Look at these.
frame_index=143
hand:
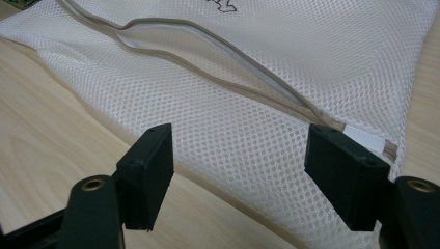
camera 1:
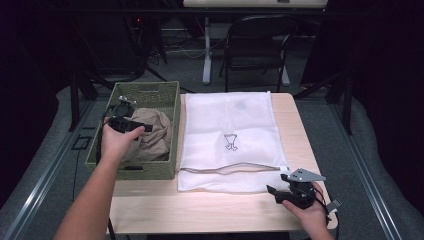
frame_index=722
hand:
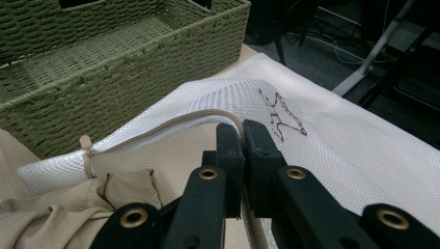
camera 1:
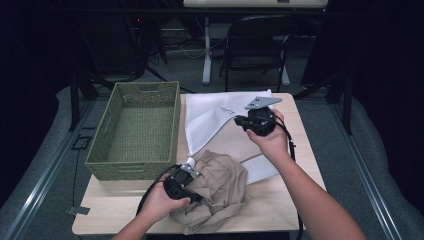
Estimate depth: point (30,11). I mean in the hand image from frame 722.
It's about 380 mm away.
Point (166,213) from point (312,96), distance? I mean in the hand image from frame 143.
It comes to 124 mm.
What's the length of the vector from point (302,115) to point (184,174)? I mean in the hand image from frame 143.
90 mm
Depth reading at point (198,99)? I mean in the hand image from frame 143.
About 172 mm from the camera.
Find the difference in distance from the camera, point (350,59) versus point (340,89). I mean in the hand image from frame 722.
Depth difference is 283 mm.
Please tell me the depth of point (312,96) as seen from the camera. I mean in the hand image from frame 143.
159 mm or so.
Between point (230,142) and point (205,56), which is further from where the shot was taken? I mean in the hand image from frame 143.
Point (205,56) is more distant.
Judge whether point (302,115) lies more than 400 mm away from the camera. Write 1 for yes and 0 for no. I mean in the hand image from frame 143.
0
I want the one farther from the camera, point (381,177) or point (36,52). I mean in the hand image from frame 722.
Point (36,52) is further away.
